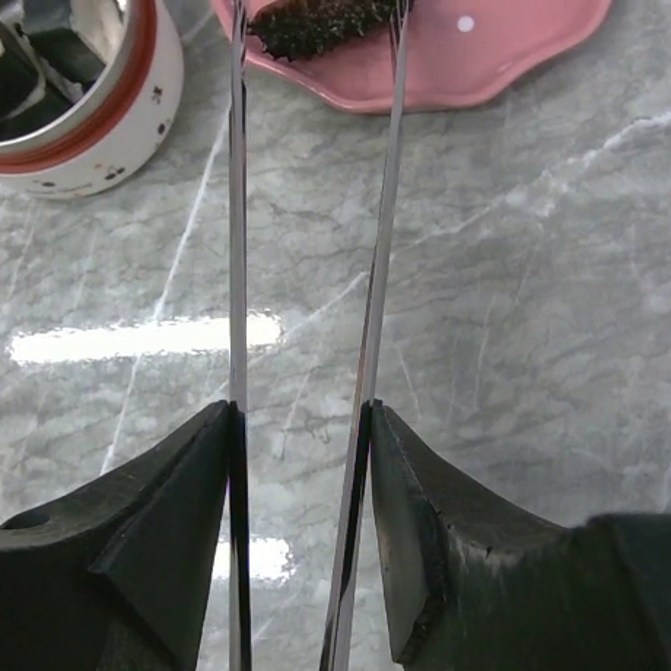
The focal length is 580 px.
remaining stroke from fingertips to the pink plate at pixel 471,47 - 0.17 m.
the pink plate at pixel 471,47 L/R of the fingertips - Right.
